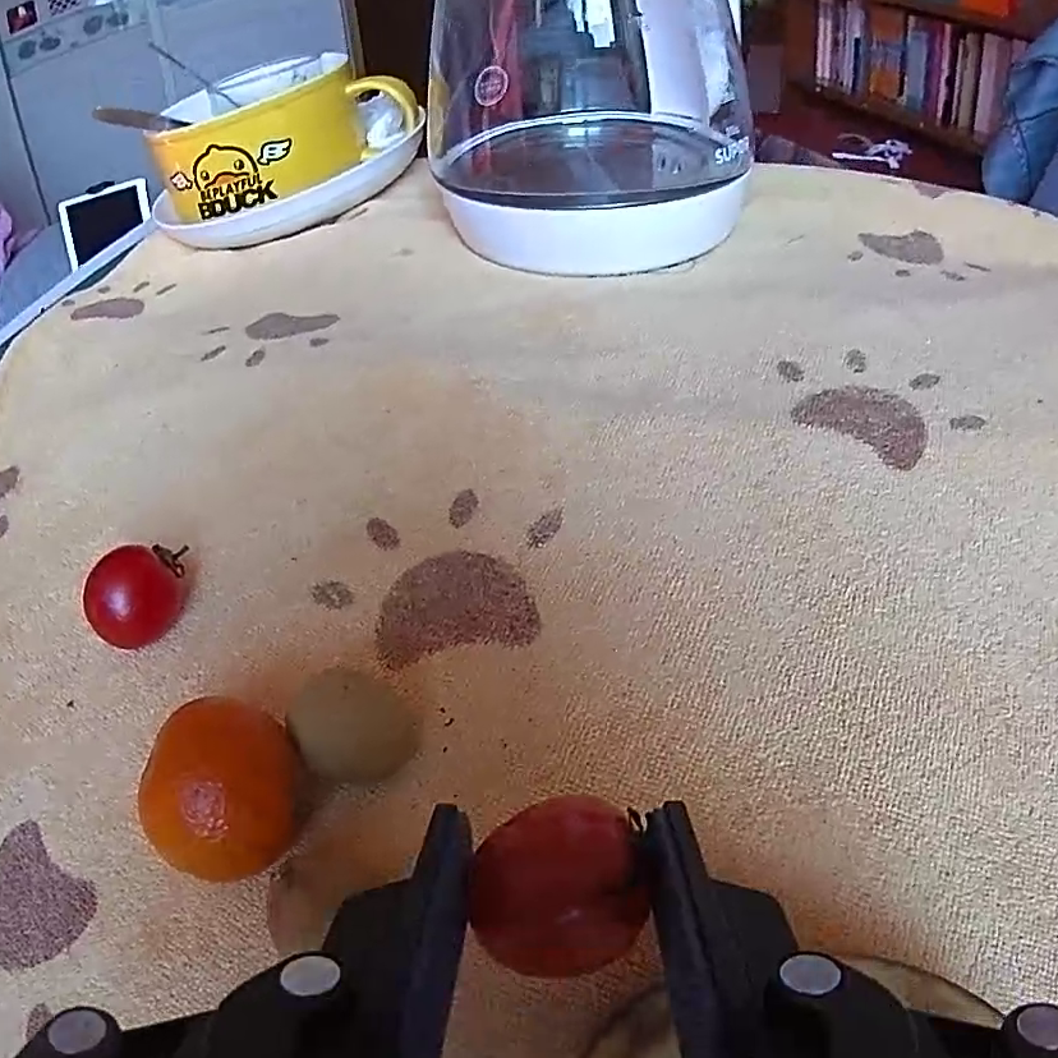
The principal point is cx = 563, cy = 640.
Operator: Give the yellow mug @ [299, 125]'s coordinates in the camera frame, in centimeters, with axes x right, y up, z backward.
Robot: [-14.4, 27.6, -35.5]
